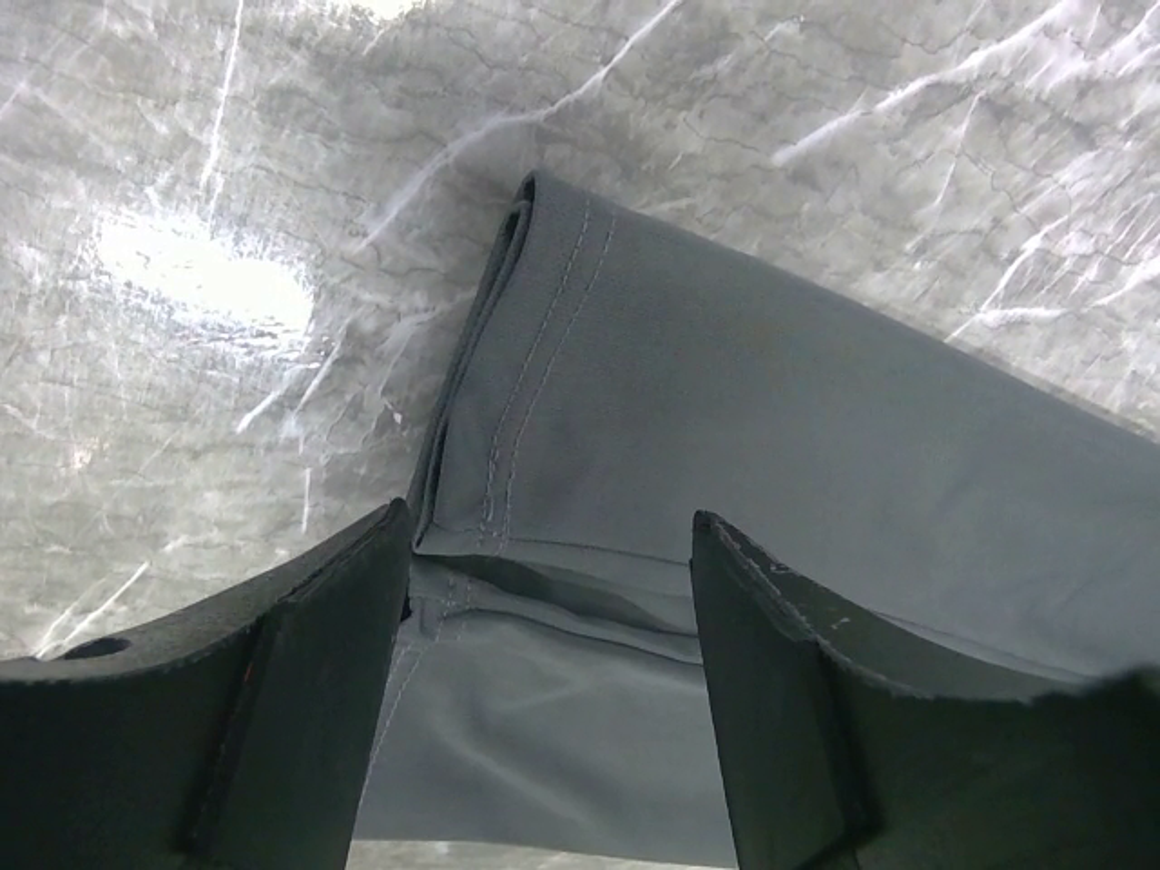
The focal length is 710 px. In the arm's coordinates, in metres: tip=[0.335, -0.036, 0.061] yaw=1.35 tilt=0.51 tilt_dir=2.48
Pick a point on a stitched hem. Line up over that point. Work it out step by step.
Stitched hem: pixel (526, 363)
Where the gripper would land: (517, 437)
Offset right in the picture ≈ 0.002 m
Offset up in the picture ≈ 0.022 m
Picture right, in the arm's axes = (cos(yaw), sin(yaw)) = (cos(1.35), sin(1.35)) = (0.219, 0.976)
Picture up, in the arm's axes = (-sin(yaw), cos(yaw)) = (-0.976, 0.219)
Move = offset right * picture right + offset up * picture up = 0.002 * (0.219, 0.976) + 0.022 * (-0.976, 0.219) = (-0.021, 0.007) m
Target = tip + move = (0.335, -0.036) + (-0.021, 0.007) = (0.314, -0.029) m
Length of the move = sqrt((-0.021)^2 + 0.007^2) = 0.022 m
Lined up already (within 0.02 m)? 0.022 >= 0.02, so no
